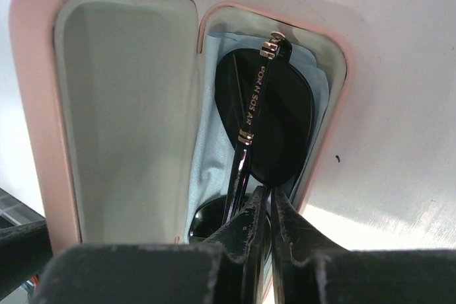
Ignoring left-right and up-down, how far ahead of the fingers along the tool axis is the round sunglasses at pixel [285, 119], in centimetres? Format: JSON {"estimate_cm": 1.0}
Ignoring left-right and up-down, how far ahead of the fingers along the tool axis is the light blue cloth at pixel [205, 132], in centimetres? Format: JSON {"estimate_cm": 2.0}
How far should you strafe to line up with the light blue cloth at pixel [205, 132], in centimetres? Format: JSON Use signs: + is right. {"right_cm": -3.1}
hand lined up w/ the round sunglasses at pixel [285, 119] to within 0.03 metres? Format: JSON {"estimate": false}
